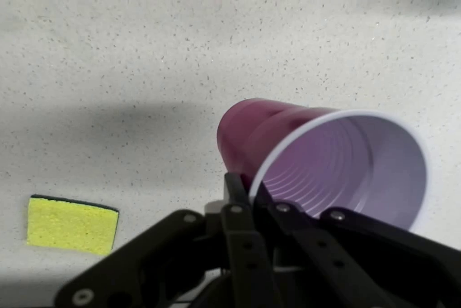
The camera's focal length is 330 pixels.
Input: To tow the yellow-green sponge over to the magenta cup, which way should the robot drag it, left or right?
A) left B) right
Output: B
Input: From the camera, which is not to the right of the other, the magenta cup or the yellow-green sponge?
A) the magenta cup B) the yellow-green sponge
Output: B
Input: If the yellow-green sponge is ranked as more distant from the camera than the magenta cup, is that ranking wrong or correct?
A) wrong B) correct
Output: B
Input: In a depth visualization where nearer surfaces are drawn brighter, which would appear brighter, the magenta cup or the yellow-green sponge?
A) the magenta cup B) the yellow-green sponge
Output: A
